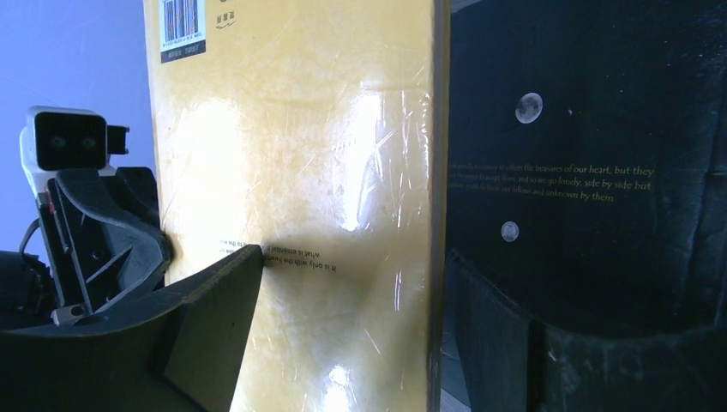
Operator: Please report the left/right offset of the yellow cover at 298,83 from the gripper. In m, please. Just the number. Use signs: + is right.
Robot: -0.018
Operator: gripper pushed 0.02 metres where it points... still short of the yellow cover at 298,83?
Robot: Yes
